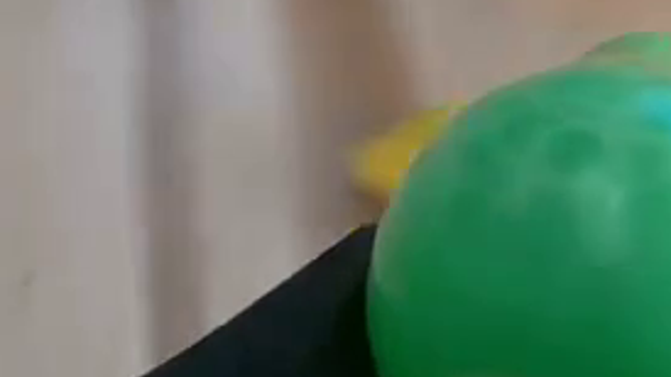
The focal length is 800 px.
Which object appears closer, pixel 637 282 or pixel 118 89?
pixel 637 282

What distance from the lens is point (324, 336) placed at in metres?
0.08

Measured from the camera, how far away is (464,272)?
7.4 centimetres

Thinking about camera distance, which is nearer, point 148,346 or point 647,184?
point 647,184

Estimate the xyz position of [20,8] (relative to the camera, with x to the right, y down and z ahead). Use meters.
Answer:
(-0.097, -0.057, 0.271)

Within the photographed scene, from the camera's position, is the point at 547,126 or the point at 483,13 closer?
the point at 547,126

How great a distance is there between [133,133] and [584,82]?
0.657 feet

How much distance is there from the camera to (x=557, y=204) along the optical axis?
0.07 meters

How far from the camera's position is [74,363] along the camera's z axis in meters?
0.24

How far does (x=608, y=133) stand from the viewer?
0.07 metres

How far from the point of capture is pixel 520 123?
7.6 cm

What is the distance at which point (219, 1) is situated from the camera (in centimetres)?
27.7

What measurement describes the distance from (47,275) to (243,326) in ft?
0.59

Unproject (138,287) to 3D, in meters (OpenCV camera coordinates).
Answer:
(-0.054, 0.027, 0.244)

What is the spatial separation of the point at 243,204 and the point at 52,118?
0.205 feet

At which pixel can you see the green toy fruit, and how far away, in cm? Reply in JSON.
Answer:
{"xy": [598, 292], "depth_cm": 6.8}

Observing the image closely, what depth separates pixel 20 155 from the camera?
0.26m

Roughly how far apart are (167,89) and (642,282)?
21.6 cm
